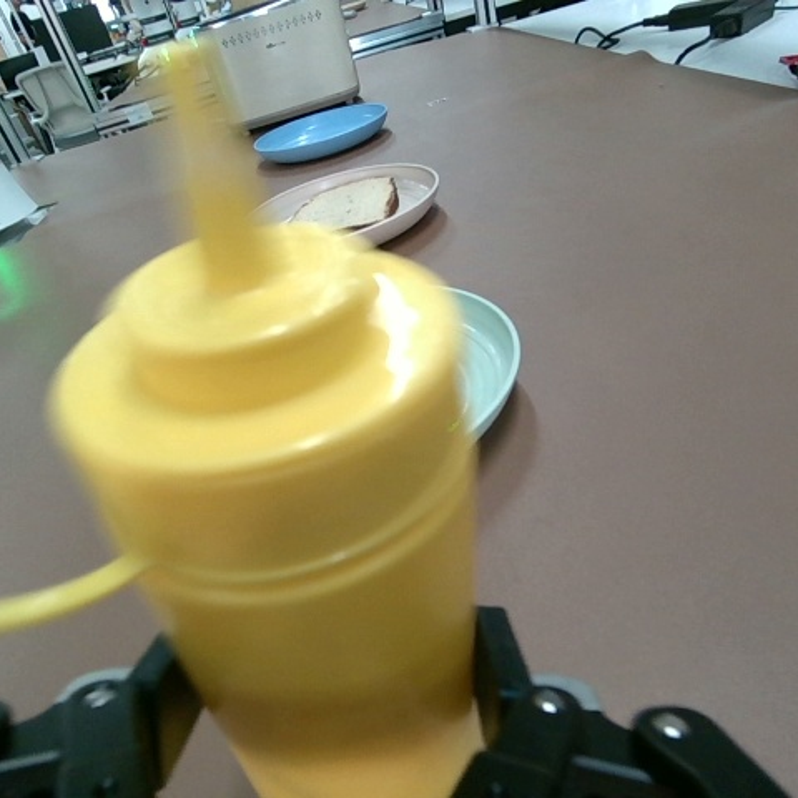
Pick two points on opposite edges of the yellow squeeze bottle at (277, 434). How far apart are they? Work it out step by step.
Actual size ≈ 5.7 cm
Edge pixels: (61, 438), (466, 431)
Size in the image = sqrt((466 - 61)^2 + (438 - 431)^2) = 405 px
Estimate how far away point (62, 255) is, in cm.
79.0
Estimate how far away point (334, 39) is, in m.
1.028
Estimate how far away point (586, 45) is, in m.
1.069
